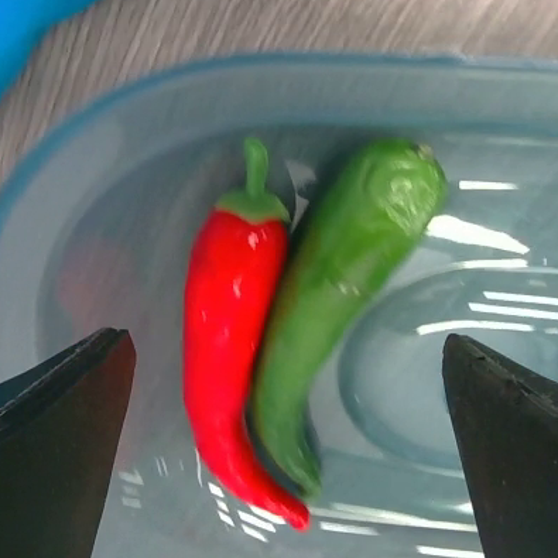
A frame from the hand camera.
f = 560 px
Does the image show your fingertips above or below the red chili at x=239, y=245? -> below
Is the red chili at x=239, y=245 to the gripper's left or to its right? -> left
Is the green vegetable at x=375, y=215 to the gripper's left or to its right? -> right
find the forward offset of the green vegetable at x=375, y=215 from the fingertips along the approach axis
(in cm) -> 3.0 cm
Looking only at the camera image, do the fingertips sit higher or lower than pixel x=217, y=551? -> higher
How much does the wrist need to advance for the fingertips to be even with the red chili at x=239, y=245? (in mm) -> 27 mm
